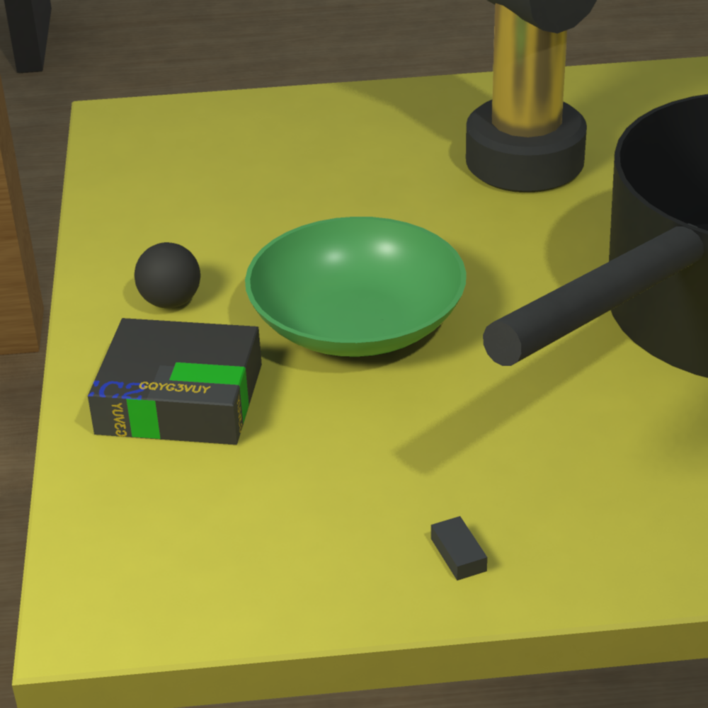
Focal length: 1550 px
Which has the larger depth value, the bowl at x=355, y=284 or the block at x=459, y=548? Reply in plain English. That would be the bowl.
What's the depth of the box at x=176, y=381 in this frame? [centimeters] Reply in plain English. 83.9cm, roughly.
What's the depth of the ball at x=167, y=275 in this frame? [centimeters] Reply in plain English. 91.5cm, roughly.
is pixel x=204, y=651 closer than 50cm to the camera nope
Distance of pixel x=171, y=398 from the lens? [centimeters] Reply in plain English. It's 82.7cm away.
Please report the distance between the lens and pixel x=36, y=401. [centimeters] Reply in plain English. Estimated at 235.4cm.
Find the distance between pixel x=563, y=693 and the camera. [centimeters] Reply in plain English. The depth is 187.9cm.
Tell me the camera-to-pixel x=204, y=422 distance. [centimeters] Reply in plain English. I'd say 83.2cm.
